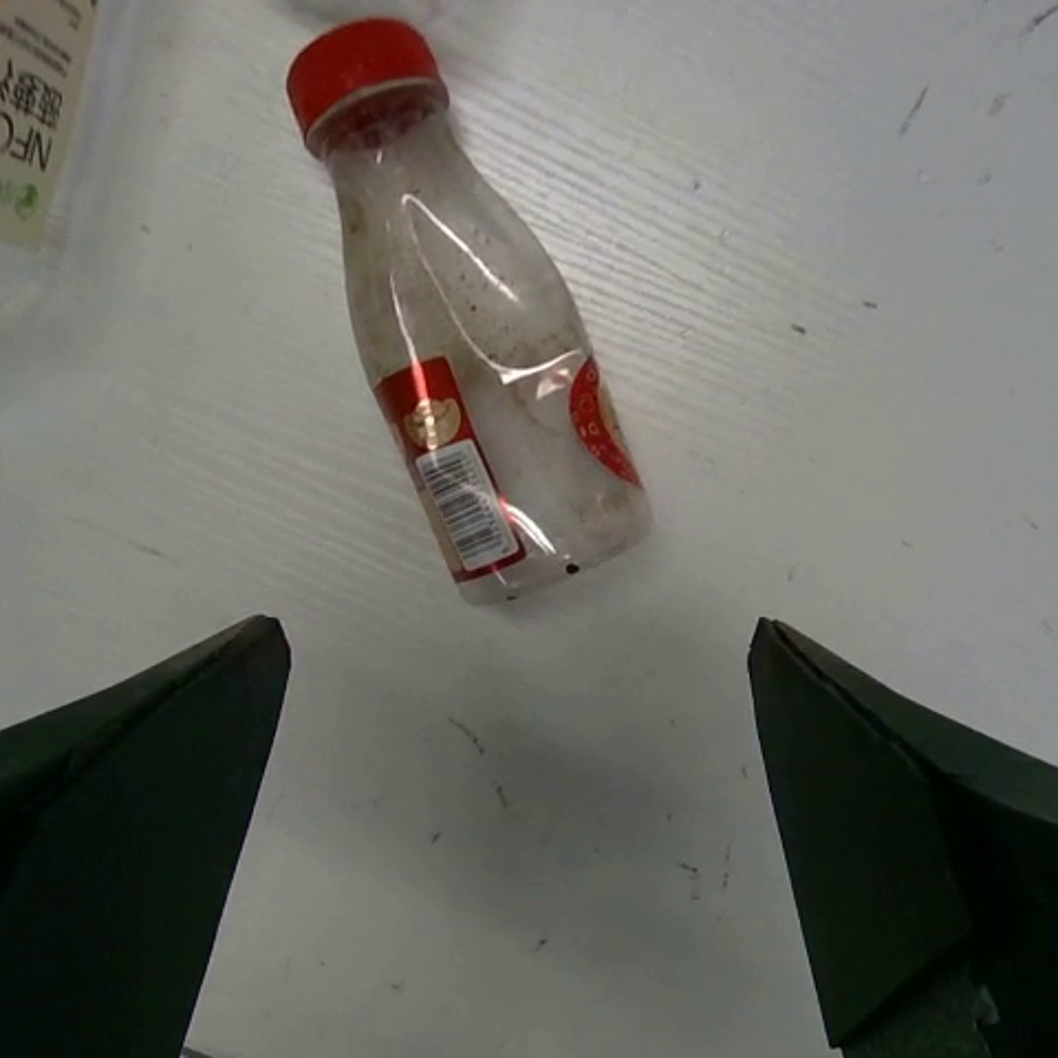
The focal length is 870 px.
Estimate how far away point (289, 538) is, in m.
0.267
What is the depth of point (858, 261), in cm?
25.3
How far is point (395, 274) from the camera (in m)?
0.215
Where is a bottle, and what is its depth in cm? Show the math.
Pixel: (468, 325)
Edge pixels: (357, 343), (549, 261)
Apparent span = √((549 - 357)² + (343 - 261)²) = 209 px
Actual span ≈ 5.4 cm
Depth = focal length · actual span / apparent span = 870 · 5.4 / 209 = 22.5 cm
